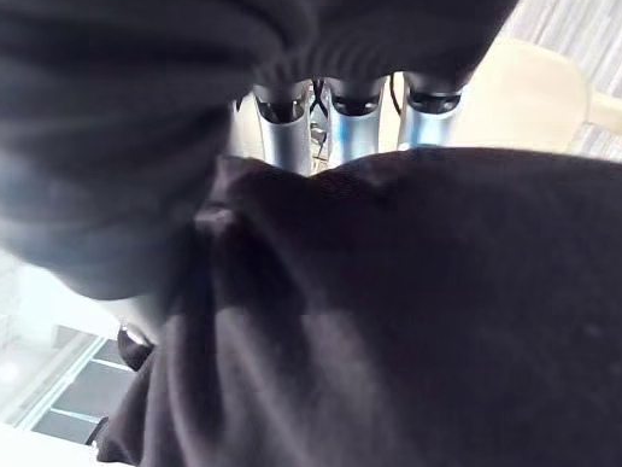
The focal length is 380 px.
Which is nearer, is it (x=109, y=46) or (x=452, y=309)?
(x=109, y=46)

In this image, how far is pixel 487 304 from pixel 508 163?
0.119 feet

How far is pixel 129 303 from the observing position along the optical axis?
8.2 cm

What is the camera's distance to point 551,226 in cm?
7.6

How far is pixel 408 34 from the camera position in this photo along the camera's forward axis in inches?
2.89

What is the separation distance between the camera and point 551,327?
0.063 metres

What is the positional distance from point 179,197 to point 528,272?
0.216ft

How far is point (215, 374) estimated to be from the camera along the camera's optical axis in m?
0.073

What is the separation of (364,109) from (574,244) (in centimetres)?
7.8

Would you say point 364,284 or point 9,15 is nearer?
point 9,15

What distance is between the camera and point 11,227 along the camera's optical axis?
0.205ft

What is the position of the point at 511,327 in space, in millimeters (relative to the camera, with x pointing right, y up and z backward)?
(33, -16, -64)

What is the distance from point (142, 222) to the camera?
0.069 m

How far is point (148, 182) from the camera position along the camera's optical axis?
0.209ft

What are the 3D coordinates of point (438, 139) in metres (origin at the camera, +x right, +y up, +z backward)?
(0.042, 0.031, -0.127)

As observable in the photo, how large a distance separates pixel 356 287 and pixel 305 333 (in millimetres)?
13

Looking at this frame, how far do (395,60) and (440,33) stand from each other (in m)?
0.010

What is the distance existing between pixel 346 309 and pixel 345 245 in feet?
0.047

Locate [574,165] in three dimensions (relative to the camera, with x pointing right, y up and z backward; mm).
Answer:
(57, 15, -84)

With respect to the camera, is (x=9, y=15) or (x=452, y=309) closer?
(x=9, y=15)

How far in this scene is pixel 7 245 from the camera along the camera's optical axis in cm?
6.6
